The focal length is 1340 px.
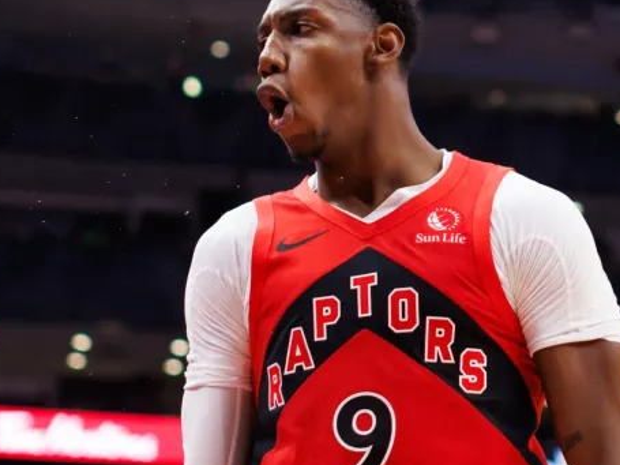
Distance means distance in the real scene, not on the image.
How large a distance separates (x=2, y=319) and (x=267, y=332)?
16620 mm

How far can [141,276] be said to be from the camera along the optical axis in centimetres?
1936

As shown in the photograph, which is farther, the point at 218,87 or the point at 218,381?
the point at 218,87

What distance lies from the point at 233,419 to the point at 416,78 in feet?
67.7

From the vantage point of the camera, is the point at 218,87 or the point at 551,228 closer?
the point at 551,228

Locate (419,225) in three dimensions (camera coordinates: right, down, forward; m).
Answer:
(0.23, -0.01, 2.82)

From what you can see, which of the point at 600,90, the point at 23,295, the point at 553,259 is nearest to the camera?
the point at 553,259

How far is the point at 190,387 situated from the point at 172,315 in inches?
647

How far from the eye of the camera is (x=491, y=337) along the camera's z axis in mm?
2715

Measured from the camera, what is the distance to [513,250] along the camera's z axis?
272cm

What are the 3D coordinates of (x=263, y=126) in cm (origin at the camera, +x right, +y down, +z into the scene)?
(-72, -166, 2091)

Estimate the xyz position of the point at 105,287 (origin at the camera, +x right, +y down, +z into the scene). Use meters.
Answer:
(-2.94, 0.78, 19.34)

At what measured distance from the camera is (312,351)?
2.78 meters

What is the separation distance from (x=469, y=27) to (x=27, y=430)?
10127 mm

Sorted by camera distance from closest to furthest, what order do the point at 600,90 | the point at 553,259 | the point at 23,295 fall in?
1. the point at 553,259
2. the point at 23,295
3. the point at 600,90

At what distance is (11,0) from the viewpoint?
72.8 feet

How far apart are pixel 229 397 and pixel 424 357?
490mm

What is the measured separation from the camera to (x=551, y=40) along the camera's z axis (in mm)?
22882

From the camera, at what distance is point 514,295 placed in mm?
2731

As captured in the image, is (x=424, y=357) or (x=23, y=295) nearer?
(x=424, y=357)

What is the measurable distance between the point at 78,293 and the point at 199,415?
16.6 metres

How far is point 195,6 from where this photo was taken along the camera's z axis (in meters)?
22.6

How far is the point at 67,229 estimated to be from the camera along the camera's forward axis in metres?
21.9
